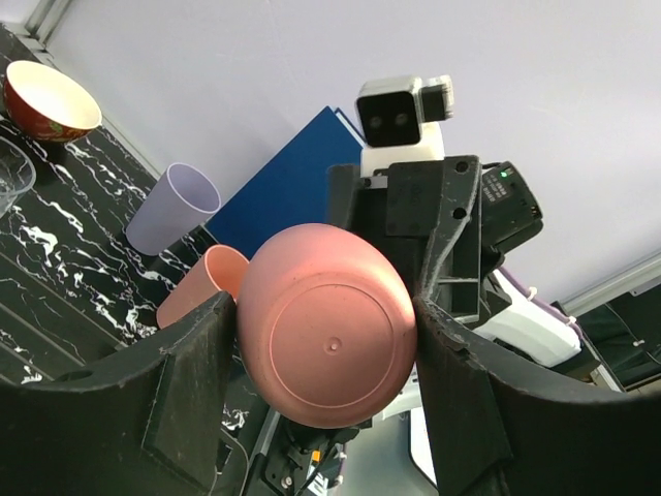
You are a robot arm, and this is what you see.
direct distance the bowl seen at column 46, row 103–the cup seen at column 168, row 221	24.5 cm.
object length the cup seen at column 168, row 221	14.4 cm.
range to the cup seen at column 168, row 221	54.4 cm.
grip width for the cup seen at column 168, row 221	7.3 cm.
measured depth of the bowl seen at column 46, row 103	55.9 cm.
